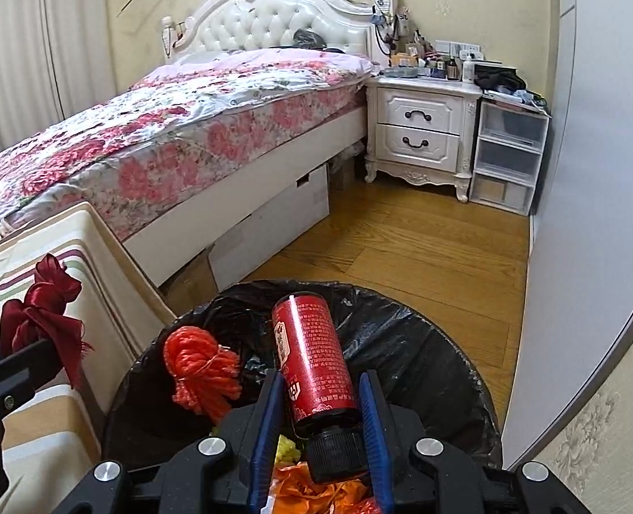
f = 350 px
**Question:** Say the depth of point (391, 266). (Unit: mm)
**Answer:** Around 1234 millimetres

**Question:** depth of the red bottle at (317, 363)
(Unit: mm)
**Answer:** Around 113 millimetres

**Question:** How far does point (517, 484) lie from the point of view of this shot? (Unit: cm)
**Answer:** Around 5.6 centimetres

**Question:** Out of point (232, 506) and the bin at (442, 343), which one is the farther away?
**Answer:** The bin at (442, 343)

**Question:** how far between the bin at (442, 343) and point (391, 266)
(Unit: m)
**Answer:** Around 1.006 metres

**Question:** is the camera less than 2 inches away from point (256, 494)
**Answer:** No

